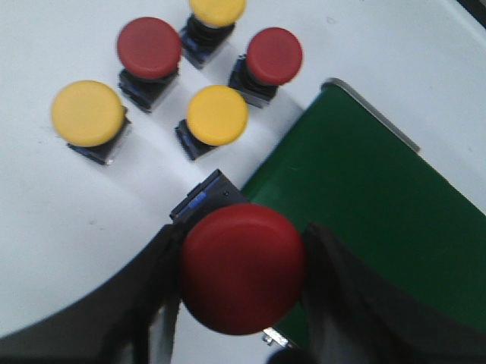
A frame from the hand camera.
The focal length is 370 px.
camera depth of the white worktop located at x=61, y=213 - 27 centimetres
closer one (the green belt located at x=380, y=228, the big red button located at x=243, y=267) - the big red button
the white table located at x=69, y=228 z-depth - 27 centimetres
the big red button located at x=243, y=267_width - 4 centimetres
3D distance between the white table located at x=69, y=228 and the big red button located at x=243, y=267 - 20 centimetres
